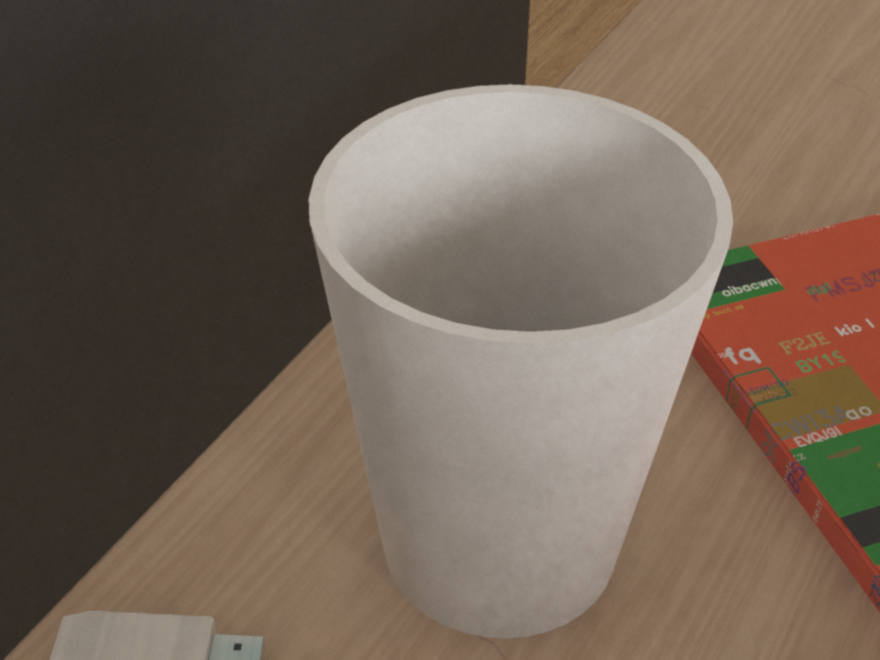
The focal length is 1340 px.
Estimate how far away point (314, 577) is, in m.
0.332
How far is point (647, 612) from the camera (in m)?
0.325
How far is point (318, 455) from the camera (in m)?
0.362
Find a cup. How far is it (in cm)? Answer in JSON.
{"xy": [504, 414], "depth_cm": 25.3}
